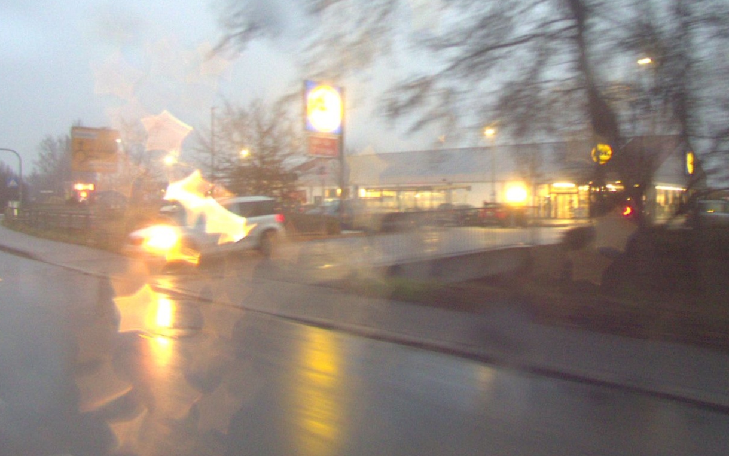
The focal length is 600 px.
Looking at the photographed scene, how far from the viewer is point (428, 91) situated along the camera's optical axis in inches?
494

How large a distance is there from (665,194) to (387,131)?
607cm

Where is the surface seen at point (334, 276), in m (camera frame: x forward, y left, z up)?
(12.75, 0.64, -0.98)

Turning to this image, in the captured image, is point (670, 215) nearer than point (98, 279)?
Yes

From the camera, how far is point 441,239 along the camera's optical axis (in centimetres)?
1307

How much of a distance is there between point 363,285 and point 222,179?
57.1ft

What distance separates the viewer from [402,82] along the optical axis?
489 inches

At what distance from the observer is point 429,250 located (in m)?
12.7

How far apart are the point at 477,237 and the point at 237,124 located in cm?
1692

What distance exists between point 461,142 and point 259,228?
6.82 metres

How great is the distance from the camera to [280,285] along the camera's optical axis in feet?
38.9

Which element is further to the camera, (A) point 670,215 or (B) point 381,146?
(B) point 381,146

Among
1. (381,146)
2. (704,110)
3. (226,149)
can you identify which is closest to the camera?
(704,110)

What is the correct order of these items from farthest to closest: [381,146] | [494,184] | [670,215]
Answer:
1. [494,184]
2. [381,146]
3. [670,215]

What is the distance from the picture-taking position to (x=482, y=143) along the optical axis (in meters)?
14.3

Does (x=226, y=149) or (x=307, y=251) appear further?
(x=226, y=149)

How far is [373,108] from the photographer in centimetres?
1221

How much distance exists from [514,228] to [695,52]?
734cm

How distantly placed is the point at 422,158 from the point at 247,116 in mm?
15187

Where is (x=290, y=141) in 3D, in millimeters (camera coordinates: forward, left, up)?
(27945, 3451, 3931)

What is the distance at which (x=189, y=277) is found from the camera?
15165mm

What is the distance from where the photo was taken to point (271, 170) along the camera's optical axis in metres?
26.8

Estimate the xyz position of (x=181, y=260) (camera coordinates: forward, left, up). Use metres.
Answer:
(14.87, 4.43, -0.76)
